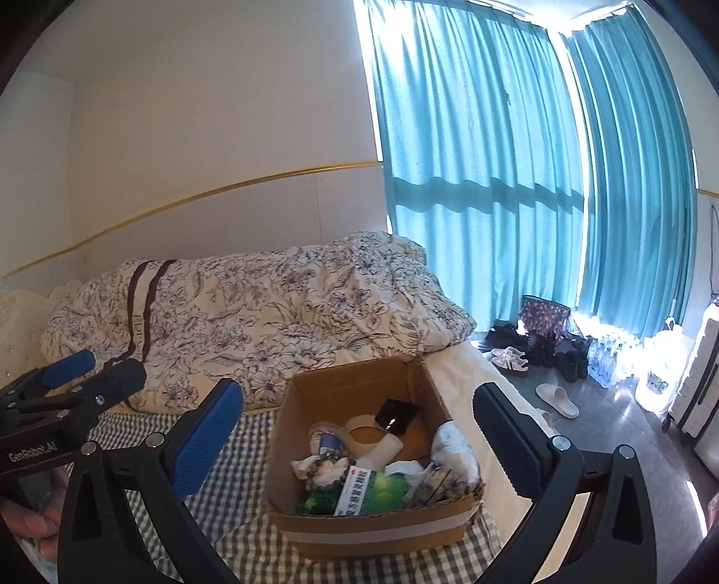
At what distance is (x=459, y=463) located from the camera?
0.723 ft

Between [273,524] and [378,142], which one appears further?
[378,142]

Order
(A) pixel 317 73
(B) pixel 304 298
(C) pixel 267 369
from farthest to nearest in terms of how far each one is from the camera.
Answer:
(A) pixel 317 73, (B) pixel 304 298, (C) pixel 267 369

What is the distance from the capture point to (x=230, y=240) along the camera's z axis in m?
1.261

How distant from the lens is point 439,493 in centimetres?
23.1

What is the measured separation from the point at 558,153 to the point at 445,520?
2.042 meters

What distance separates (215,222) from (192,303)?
1.870 ft

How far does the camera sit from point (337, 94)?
1076mm

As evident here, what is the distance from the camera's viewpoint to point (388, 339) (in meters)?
0.608

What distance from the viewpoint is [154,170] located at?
107.6 centimetres

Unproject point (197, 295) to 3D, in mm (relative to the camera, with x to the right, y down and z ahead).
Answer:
(-565, -24, 853)

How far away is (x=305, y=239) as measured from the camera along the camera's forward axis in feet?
4.313

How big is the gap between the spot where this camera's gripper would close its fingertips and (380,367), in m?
0.339

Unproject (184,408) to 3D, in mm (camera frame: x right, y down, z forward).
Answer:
(-435, 263, 555)

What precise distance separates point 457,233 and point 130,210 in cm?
189.3

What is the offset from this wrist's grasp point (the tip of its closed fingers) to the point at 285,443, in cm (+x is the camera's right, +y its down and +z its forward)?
(-10.7, 16.5, 22.2)

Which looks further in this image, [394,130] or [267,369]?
[394,130]

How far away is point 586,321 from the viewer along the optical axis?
162.5 centimetres

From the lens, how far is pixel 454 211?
55.53 inches

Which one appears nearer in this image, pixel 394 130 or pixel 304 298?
pixel 304 298

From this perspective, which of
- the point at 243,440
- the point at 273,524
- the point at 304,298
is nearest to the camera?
the point at 273,524

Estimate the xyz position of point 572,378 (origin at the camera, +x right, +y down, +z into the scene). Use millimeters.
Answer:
(1231, 440, 1211)

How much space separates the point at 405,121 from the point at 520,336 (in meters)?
1.477

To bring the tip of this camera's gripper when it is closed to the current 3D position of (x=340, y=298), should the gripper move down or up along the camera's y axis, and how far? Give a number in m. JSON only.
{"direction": "up", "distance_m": 0.046}

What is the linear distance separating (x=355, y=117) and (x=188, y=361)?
1.248m

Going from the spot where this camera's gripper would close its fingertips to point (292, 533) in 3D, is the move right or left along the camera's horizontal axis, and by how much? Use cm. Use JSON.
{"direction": "left", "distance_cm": 7.5}

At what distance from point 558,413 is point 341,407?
121.5cm
